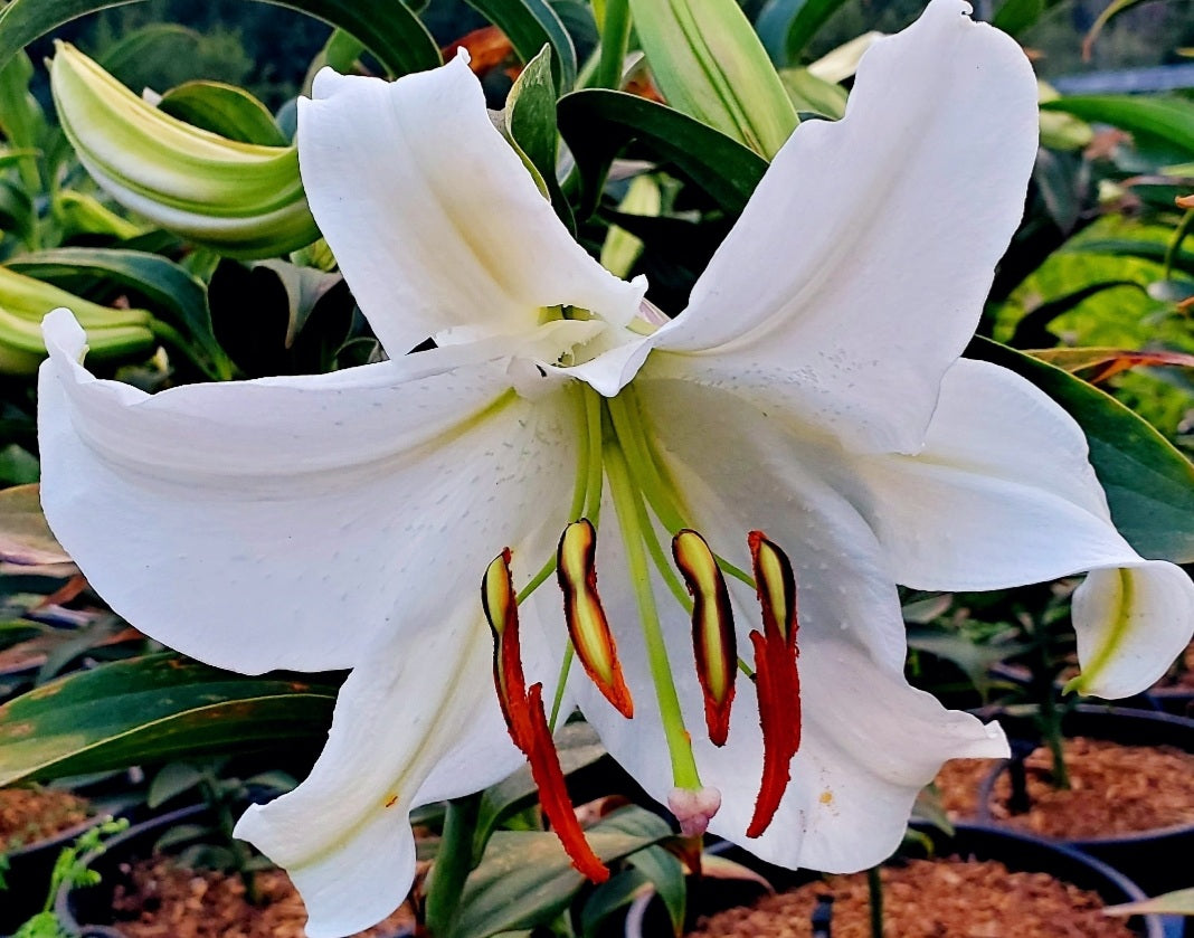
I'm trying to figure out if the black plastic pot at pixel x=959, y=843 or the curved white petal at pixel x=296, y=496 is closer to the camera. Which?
curved white petal

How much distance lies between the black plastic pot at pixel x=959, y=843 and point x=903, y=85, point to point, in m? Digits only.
0.556

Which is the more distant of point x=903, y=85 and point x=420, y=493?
point x=420, y=493

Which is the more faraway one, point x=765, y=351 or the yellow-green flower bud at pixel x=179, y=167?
yellow-green flower bud at pixel x=179, y=167

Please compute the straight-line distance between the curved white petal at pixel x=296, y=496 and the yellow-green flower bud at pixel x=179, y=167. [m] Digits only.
0.099

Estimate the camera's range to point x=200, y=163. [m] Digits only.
0.400

